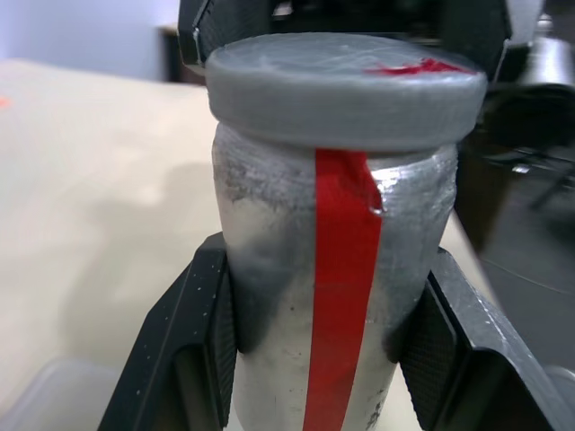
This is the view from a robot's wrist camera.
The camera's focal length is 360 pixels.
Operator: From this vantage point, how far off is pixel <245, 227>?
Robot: 62 millimetres
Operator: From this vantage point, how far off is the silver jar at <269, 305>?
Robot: 65 millimetres
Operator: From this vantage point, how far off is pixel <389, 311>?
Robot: 65 millimetres
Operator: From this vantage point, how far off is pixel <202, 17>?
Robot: 67 millimetres
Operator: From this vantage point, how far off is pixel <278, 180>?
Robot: 56 millimetres
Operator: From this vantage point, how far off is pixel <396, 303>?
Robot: 64 millimetres
